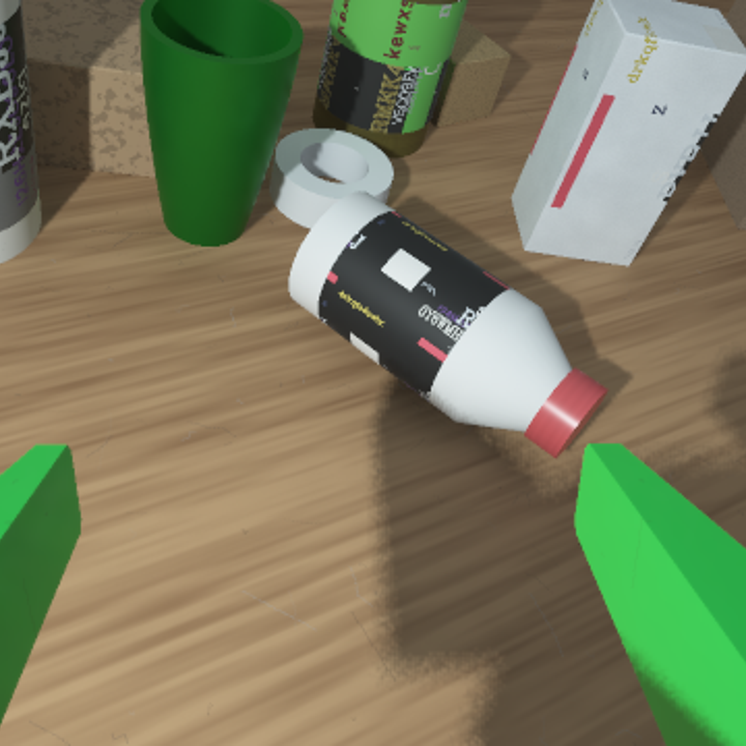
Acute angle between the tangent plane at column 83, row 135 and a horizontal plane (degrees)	90
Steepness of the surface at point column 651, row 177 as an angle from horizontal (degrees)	90
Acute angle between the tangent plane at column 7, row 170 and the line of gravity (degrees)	0
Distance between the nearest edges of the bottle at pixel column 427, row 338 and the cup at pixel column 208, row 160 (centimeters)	4
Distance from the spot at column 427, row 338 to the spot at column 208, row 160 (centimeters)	11
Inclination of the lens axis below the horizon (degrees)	46
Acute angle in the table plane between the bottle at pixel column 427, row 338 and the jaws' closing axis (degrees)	41
